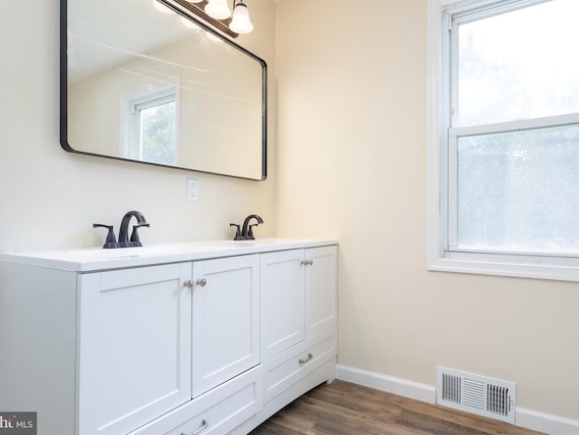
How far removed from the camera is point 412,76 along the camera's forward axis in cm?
198

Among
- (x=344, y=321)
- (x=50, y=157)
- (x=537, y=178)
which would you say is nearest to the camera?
(x=50, y=157)

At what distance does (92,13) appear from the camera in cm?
140

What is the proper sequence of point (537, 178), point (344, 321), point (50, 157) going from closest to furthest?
point (50, 157)
point (537, 178)
point (344, 321)

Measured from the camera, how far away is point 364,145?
214 cm

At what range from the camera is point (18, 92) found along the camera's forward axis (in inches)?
48.5

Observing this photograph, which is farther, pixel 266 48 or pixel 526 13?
pixel 266 48

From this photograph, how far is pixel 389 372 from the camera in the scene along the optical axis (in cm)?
204

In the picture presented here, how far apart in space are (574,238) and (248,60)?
6.80 feet

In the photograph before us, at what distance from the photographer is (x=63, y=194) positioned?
1346mm

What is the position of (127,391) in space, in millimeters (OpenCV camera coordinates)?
(-493, 531, 1052)

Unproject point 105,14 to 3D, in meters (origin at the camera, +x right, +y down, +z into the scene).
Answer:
(-0.77, -0.85, 1.44)

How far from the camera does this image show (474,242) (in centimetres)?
188

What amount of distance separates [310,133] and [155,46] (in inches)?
42.5

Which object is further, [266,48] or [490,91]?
[266,48]

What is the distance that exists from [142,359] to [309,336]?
1.06 meters

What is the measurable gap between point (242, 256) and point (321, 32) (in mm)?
1682

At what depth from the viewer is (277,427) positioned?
1.66 m

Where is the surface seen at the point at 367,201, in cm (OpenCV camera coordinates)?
(49, -10, 212)

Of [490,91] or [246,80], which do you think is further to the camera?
[246,80]

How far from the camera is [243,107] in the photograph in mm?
2217

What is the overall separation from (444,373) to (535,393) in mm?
411

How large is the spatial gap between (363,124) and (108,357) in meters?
1.80
